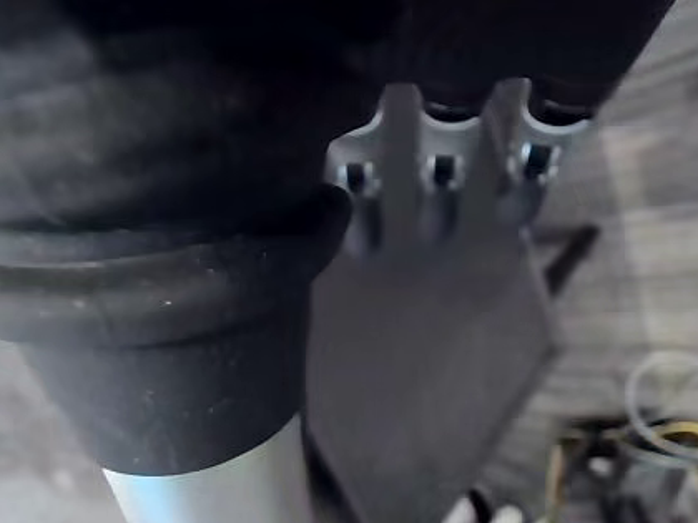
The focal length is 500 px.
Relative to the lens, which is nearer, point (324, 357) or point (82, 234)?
point (82, 234)

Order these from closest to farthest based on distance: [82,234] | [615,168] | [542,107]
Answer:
[82,234], [542,107], [615,168]

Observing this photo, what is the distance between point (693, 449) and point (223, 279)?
3.029ft

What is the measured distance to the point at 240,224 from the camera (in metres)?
0.065

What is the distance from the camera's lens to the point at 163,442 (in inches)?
2.96

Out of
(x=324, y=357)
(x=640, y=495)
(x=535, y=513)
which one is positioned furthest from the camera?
(x=535, y=513)

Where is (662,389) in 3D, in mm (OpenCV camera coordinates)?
(503, 202, 752)

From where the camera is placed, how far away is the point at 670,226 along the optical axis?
632 mm

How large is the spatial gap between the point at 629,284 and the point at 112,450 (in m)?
0.776

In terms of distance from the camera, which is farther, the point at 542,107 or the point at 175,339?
the point at 542,107

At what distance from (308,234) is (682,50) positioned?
2.091 feet

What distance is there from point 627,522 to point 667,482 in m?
0.169

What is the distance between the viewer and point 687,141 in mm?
576

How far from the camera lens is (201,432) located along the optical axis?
0.246ft

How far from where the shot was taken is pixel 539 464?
1.009 m

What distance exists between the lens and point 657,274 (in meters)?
0.675

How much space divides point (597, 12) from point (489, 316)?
43.3cm

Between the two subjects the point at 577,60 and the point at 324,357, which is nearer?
the point at 577,60

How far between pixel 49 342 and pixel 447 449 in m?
0.419

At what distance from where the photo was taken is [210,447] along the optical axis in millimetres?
77

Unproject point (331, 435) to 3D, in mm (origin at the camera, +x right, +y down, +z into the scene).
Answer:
(-11, 123, 355)

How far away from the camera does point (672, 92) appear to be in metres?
0.562

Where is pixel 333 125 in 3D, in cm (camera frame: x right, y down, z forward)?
(-0.2, -1.8, 6.9)
